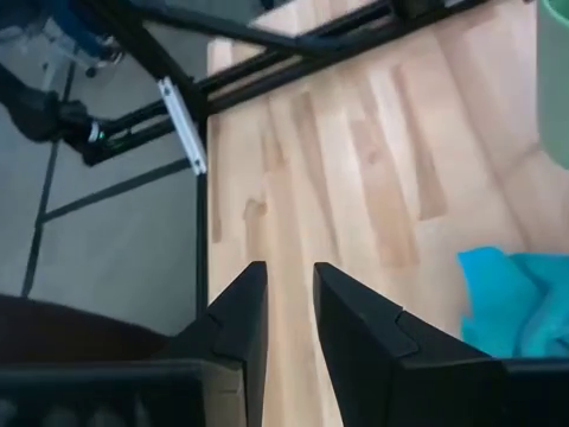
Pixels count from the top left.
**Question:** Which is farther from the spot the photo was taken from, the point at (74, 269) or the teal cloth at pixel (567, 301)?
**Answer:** The point at (74, 269)

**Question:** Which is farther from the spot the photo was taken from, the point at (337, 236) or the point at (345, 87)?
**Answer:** The point at (345, 87)

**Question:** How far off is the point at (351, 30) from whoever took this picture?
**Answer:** 58.7 cm

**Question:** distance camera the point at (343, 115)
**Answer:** 54.7 cm

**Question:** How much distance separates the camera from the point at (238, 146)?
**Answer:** 60.5 cm

